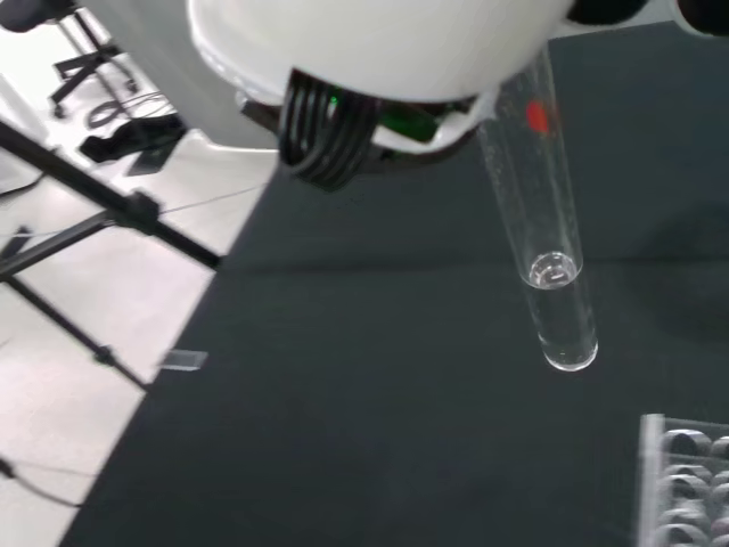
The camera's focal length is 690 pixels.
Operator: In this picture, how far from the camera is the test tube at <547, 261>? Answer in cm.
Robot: Looks like 29.3 centimeters.
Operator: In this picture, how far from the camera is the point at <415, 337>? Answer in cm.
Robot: Looks like 53.9 centimeters.
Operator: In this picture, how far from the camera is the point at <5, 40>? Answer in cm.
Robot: Looks like 332.6 centimeters.
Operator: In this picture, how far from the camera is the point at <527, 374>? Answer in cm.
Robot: Looks like 48.3 centimeters.
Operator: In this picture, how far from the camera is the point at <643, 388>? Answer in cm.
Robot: Looks like 44.8 centimeters.
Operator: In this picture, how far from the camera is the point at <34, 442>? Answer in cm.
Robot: Looks like 175.1 centimeters.
